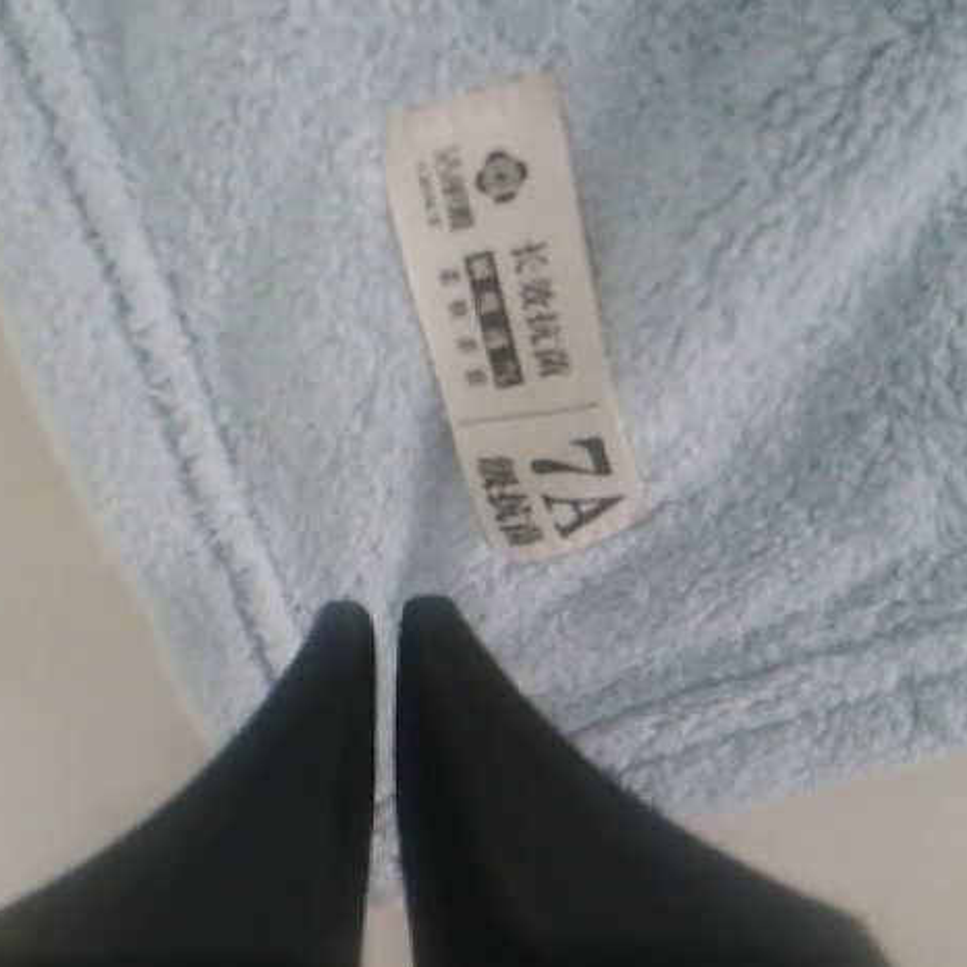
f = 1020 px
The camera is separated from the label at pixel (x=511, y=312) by five inches.
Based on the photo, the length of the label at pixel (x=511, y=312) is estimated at two inches.
